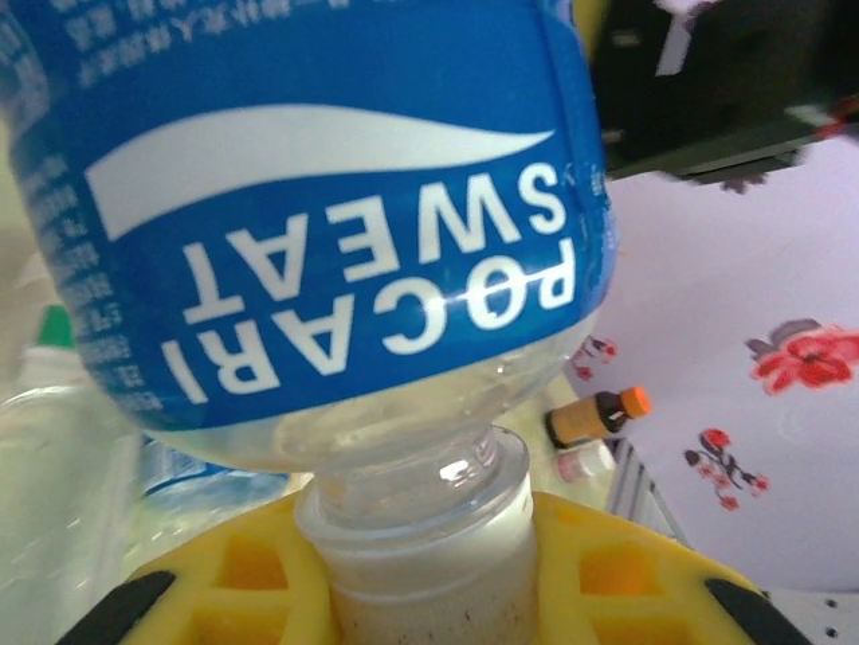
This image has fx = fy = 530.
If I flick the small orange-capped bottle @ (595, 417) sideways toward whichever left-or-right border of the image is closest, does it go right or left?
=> Right.
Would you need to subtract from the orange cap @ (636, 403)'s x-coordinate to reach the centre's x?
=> Yes.
